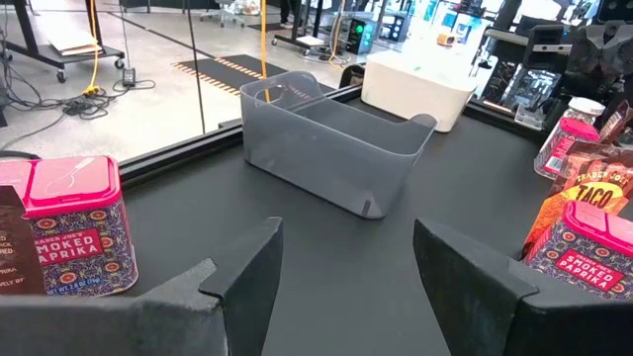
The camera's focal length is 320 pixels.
(1) Distance of the spot at (298,308) from the lens in cm? Round it. Number only.
Solution: 23
(2) Which one is more in the foreground, the spot at (53,267) or the spot at (347,146)?
Solution: spot at (53,267)
(3) Depth-wise, which is further back, the spot at (209,171) or the spot at (24,181)?
Solution: spot at (209,171)
(4) Can you tell how far the spot at (443,129) is from the camera in cm? Round it. Number only.
Solution: 56
